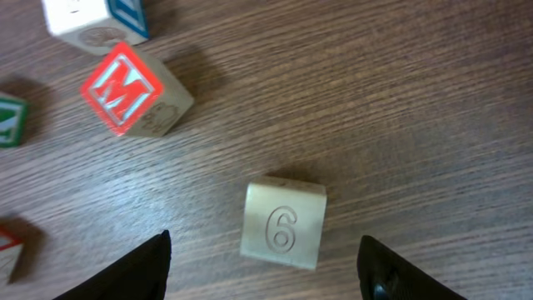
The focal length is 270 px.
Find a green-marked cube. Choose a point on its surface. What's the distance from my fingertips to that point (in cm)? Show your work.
Where the fingertips would meet: pixel (263, 249), depth ≈ 9.5 cm
Green-marked cube: pixel (13, 107), depth ≈ 15.3 cm
Forward = object depth - fingertip depth = 15.3 - 9.5 = 5.8 cm
Right of the fingertips ≈ -14.2 cm
Down from the fingertips ≈ -5.9 cm
Straight-line distance = √(forward² + right² + down²) = √(5.8² + (-14.2)² + (-5.9)²) = 16.4 cm
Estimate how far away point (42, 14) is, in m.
0.159
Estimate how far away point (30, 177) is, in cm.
16.0
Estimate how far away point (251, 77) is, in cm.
13.8
